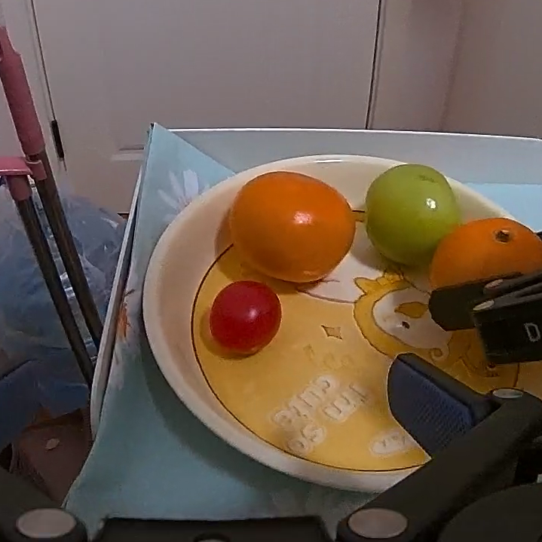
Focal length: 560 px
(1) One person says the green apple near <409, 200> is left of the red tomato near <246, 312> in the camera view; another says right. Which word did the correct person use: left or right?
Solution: Right
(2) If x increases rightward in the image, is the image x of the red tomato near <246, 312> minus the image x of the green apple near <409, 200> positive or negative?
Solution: Negative
